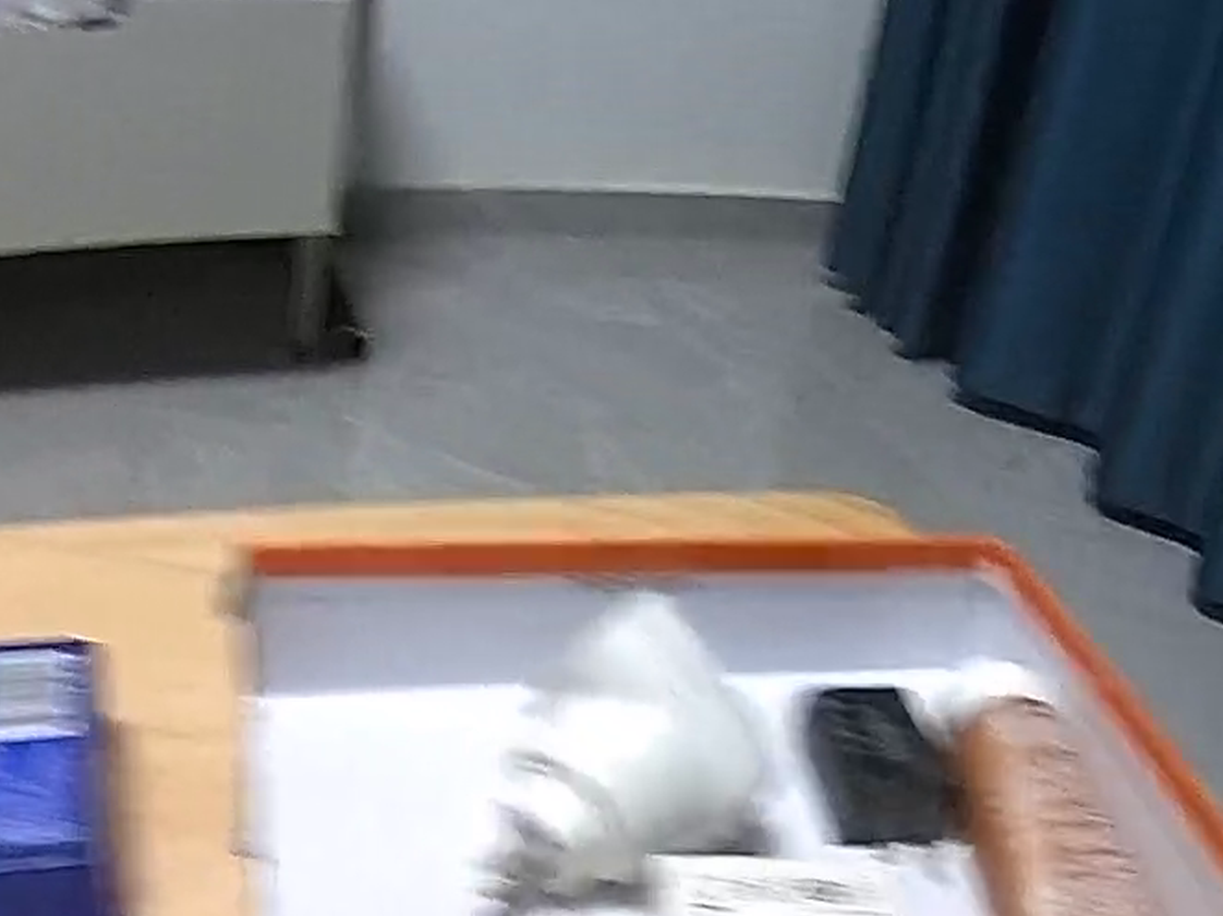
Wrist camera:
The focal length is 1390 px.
<question>Can I get the width of the white plastic fitting at (x=643, y=756)?</question>
<answer>Probably around 6.3 centimeters.</answer>
<question>Estimate depth: the white plastic fitting at (x=643, y=756).</question>
<answer>Roughly 32.5 centimeters from the viewpoint.</answer>
